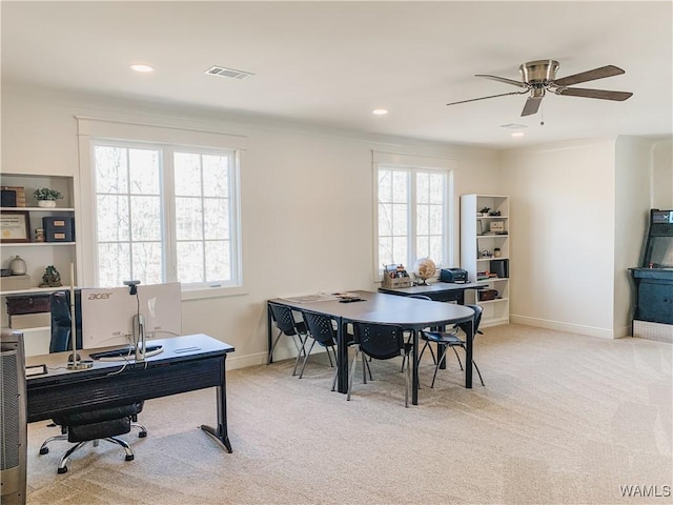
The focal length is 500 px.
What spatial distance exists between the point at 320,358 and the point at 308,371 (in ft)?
1.78

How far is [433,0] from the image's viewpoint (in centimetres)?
247

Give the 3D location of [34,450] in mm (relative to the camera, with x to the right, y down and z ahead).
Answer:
(-2011, 1319, 3334)

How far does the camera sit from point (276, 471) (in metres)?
3.03

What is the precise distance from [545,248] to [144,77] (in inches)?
222

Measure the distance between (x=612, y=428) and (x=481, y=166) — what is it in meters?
4.55

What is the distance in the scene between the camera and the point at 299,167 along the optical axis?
18.2 ft

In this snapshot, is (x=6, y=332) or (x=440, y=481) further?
(x=440, y=481)

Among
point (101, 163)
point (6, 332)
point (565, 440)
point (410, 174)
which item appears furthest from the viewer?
point (410, 174)

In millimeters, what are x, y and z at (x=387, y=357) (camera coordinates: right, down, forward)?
(421, 864, 4137)

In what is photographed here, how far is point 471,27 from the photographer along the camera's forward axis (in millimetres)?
2816

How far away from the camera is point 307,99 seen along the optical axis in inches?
174

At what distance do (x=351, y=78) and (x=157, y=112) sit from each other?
1972mm

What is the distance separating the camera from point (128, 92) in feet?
13.6

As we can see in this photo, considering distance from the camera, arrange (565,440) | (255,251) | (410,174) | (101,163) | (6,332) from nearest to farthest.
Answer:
(6,332)
(565,440)
(101,163)
(255,251)
(410,174)

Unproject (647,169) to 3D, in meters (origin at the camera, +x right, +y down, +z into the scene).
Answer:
(4.16, -1.11, 6.71)

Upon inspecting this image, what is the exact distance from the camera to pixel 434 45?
310 cm

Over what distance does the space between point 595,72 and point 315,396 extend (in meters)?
3.20

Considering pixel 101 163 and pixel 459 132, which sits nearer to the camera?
pixel 101 163

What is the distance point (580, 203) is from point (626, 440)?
3.97 meters

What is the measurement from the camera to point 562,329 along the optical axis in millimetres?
6898

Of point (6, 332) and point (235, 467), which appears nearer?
point (6, 332)

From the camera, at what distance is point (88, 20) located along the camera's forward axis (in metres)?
2.70
